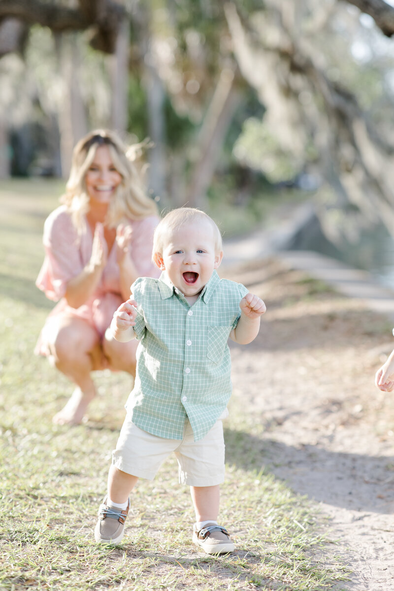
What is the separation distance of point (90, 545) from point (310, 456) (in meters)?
1.51

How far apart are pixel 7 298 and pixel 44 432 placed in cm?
366

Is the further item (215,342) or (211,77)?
(211,77)

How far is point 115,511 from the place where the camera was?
217cm

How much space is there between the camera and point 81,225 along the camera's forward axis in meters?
3.25

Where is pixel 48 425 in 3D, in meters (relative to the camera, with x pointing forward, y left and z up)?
(3.38, 0.85, -0.75)

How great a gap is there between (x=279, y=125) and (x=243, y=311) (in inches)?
284

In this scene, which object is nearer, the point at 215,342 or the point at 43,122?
the point at 215,342

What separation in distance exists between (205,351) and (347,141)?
5.70 m

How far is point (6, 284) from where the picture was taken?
732 cm

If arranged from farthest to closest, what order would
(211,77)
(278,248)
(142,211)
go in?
(278,248) > (211,77) > (142,211)

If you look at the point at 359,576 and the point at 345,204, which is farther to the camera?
the point at 345,204

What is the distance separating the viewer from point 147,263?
124 inches

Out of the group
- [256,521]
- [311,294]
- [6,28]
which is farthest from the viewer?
[311,294]

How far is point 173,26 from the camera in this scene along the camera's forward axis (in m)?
10.4

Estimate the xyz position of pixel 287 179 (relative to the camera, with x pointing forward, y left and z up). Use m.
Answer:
(13.77, -2.12, 2.73)

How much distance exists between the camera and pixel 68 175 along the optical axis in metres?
12.4

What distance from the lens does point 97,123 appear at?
1477 centimetres

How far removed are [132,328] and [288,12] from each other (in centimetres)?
786

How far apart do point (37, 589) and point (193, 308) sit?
1.05 m

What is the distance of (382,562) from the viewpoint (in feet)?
7.34

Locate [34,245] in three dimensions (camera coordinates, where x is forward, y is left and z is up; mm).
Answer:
(10805, 2995, 920)

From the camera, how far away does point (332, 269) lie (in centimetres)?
973
